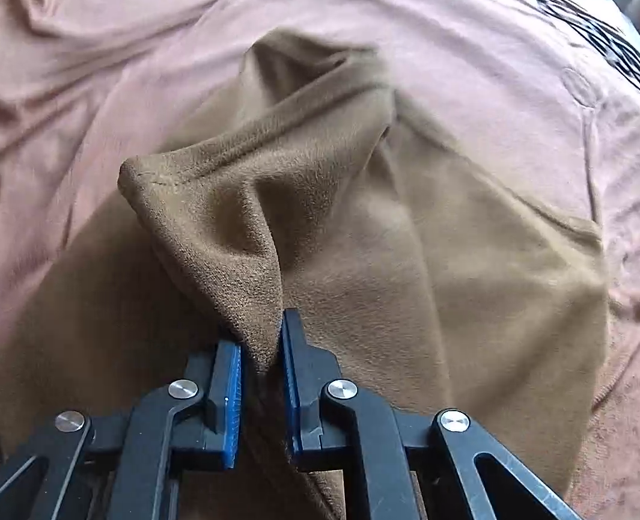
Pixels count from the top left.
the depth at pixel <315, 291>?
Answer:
Roughly 133 mm.
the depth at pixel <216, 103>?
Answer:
Roughly 170 mm.
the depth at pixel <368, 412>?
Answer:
Roughly 73 mm.
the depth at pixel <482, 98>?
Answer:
Roughly 240 mm.
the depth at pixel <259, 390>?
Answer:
Roughly 102 mm.
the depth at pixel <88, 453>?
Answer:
Roughly 58 mm.
